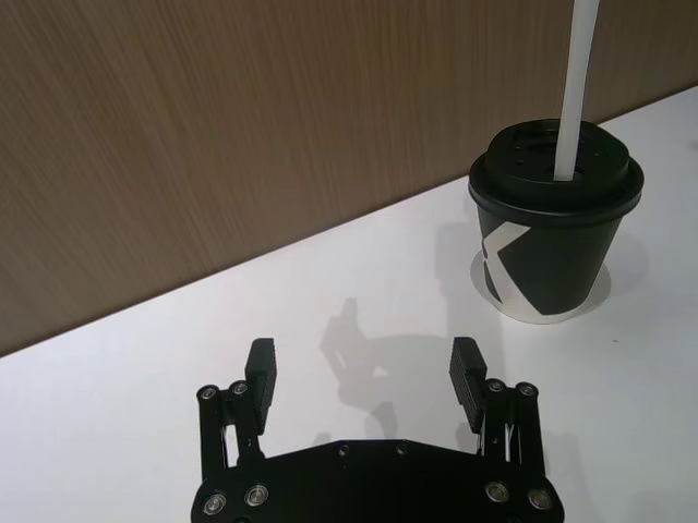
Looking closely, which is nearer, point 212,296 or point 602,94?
point 212,296

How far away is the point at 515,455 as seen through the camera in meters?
0.138

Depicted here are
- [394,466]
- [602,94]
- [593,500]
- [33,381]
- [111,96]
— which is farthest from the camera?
[602,94]

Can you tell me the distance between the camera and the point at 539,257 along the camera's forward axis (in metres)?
0.238

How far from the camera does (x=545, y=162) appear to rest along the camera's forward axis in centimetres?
22.6

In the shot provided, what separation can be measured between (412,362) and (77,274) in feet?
0.860

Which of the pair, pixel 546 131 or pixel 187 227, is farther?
pixel 187 227

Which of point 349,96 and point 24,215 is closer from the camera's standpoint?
point 24,215

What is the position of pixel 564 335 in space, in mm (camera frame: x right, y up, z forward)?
(135, -45, 266)

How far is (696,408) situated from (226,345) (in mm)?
279

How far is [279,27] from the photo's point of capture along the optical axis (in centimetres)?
29.6

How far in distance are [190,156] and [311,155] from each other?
9.6 cm

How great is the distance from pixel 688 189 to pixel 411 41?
0.876ft

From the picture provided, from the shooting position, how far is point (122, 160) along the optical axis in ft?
0.982

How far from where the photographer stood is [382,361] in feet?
0.890

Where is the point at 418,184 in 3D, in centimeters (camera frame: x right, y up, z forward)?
(6.9, 7.8, 42.4)

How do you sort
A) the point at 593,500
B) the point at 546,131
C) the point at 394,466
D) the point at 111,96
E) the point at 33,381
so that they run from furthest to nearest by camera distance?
1. the point at 33,381
2. the point at 111,96
3. the point at 546,131
4. the point at 593,500
5. the point at 394,466

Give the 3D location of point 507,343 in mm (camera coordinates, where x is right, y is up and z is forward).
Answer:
(100, -50, 268)

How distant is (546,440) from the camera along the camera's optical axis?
21.8cm

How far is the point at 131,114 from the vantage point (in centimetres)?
28.6

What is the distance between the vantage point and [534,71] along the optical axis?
409 mm

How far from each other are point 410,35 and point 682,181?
0.269m

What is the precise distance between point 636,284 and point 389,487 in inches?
10.21
